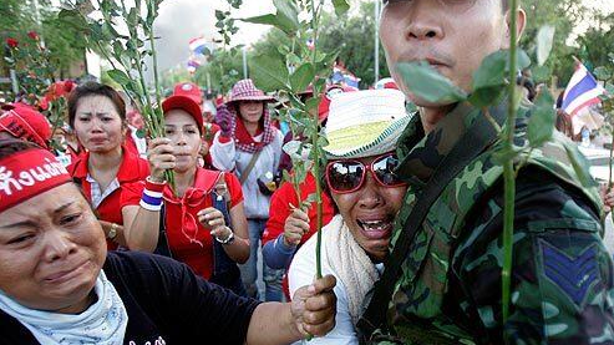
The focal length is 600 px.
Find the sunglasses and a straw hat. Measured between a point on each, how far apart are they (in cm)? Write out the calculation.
Sunglasses: pixel (359, 172), depth ≈ 124.2 cm
Straw hat: pixel (365, 123), depth ≈ 124.3 cm
Offset across the image ≈ 10.2 cm
Depth offset = 124.3 − 124.2 = 0.1 cm
Straight-line distance = √(offset across the image² + depth offset²) = √(10.2² + 0.1²) = 10.2 cm
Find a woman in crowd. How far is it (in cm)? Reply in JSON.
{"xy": [359, 267], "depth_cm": 126.2}
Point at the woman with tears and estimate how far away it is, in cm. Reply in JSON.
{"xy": [196, 244], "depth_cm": 206.2}
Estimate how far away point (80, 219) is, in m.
1.193
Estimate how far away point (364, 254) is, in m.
1.282
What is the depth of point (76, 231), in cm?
118.0
